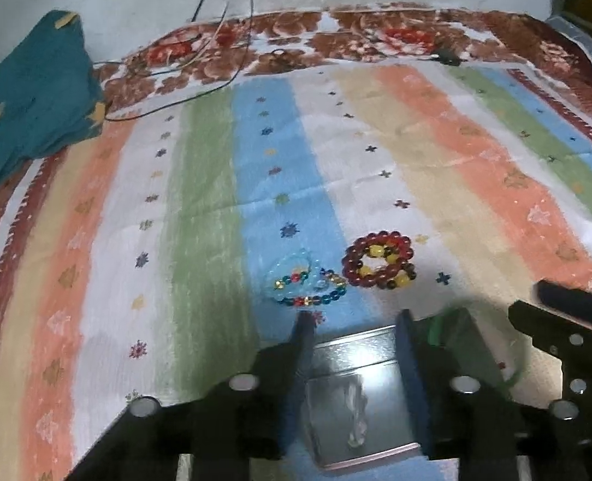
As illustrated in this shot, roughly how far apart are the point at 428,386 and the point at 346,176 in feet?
1.282

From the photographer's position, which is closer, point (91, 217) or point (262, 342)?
point (262, 342)

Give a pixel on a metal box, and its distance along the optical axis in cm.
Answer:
(358, 398), 25.2 cm

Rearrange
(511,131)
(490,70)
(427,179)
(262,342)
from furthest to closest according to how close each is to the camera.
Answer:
(490,70), (511,131), (427,179), (262,342)

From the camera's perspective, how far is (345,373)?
0.883 feet

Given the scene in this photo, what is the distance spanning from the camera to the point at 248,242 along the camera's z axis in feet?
1.288

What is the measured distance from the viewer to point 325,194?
0.429 m

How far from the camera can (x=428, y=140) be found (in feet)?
1.599

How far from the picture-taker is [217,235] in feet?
1.329

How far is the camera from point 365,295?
0.331 metres

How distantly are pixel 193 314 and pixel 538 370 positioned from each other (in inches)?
13.58

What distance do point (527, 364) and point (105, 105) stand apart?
0.982 metres

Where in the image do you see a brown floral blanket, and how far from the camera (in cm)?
(374, 38), 78.2 cm

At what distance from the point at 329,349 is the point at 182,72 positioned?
79.1cm

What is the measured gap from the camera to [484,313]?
0.291m

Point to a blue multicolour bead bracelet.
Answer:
(301, 279)

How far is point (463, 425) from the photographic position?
2.49 inches

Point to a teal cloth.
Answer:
(37, 98)

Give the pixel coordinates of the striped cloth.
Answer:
(484,164)

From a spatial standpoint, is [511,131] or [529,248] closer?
[529,248]

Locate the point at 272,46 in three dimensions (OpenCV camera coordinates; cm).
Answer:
(-8.1, -51.5, 79.3)

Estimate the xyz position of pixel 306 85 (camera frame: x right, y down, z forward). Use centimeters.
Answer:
(1.3, -32.3, 65.2)
